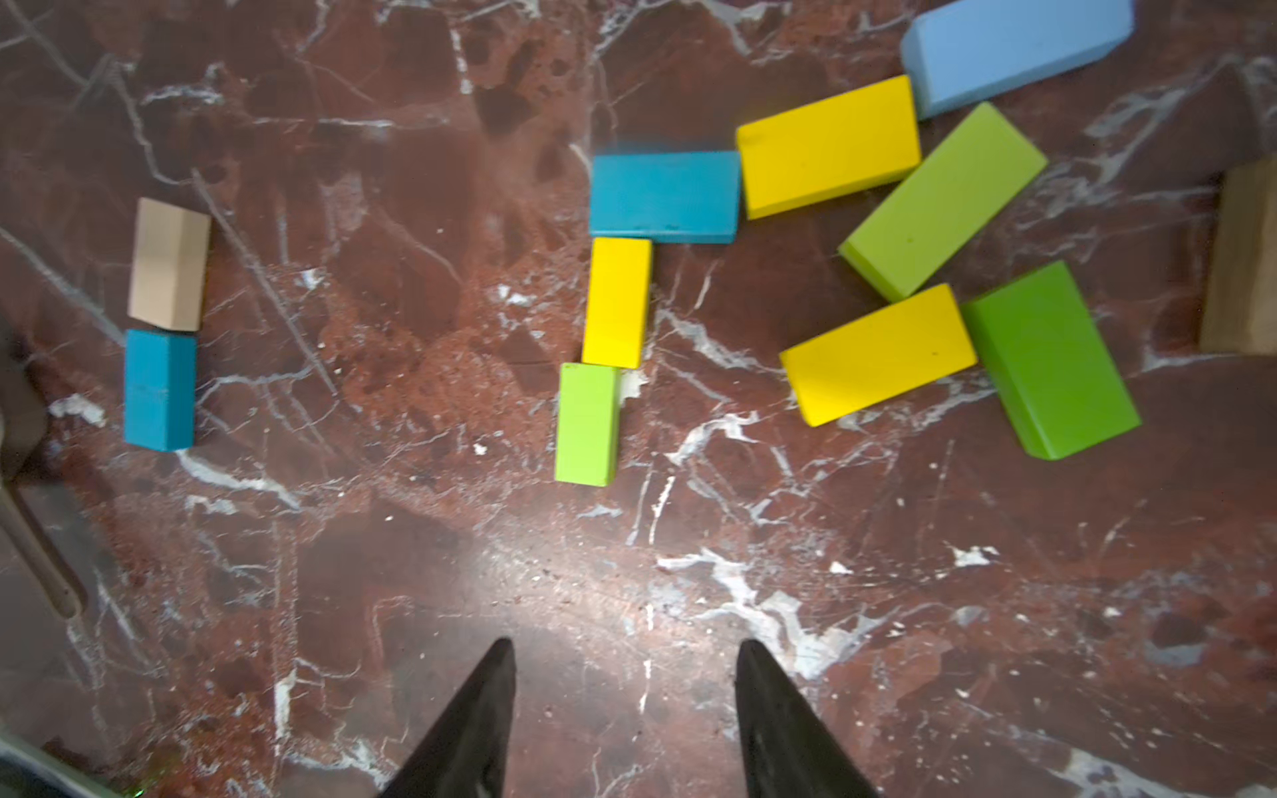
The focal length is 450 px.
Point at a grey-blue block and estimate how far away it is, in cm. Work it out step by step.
Pixel: (157, 353)
Edges: (158, 450), (161, 333)
Apparent size = √((161 − 158)² + (450 − 333)²) = 117 px
True size ≈ 6.0 cm
Depth = focal length × true size / apparent size = 450 × 6.0 / 117 = 23.1 cm
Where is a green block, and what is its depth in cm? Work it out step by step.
Pixel: (986, 161)
Edges: (912, 174), (973, 235)
Apparent size = √((973 − 912)² + (235 − 174)²) = 86 px
True size ≈ 3.0 cm
Depth = focal length × true size / apparent size = 450 × 3.0 / 86 = 15.7 cm
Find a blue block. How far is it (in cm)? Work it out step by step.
Pixel: (662, 197)
Edges: (590, 197), (739, 197)
Apparent size = 739 − 590 = 149 px
True size ≈ 6.0 cm
Depth = focal length × true size / apparent size = 450 × 6.0 / 149 = 18.1 cm
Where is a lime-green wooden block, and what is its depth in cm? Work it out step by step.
Pixel: (587, 384)
Edges: (558, 423), (618, 426)
Apparent size = √((618 − 558)² + (426 − 423)²) = 60 px
True size ≈ 2.7 cm
Depth = focal length × true size / apparent size = 450 × 2.7 / 60 = 20.2 cm
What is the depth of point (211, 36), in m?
0.234
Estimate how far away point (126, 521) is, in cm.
27.5
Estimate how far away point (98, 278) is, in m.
0.264
